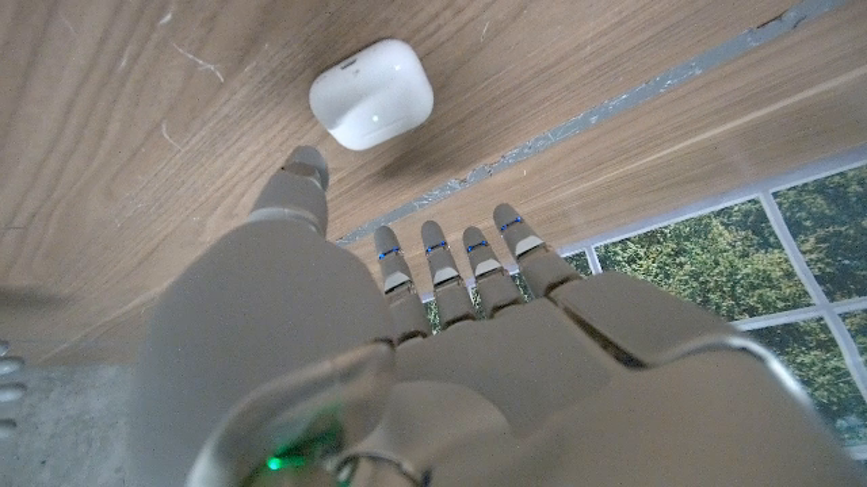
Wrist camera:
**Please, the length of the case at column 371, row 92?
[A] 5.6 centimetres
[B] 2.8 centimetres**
A

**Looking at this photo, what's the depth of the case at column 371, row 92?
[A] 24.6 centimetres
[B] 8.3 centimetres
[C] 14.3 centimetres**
C

